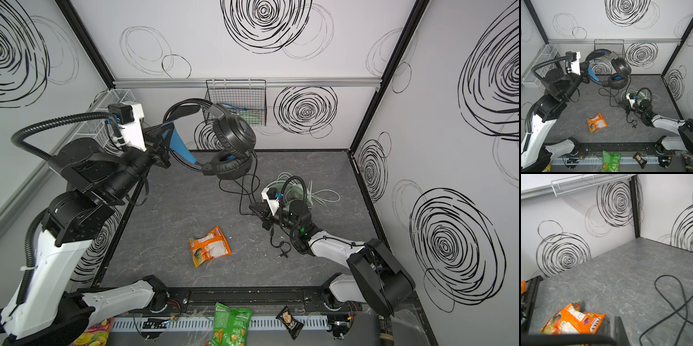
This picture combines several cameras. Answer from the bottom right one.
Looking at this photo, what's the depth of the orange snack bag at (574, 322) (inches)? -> 11.1 inches
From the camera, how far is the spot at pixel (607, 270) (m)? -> 0.528 meters
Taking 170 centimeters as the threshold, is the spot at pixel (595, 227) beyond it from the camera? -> no
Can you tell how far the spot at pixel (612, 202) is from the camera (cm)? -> 69.7 centimeters
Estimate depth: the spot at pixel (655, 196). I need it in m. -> 0.613 meters
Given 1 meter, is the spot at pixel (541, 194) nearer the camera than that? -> yes
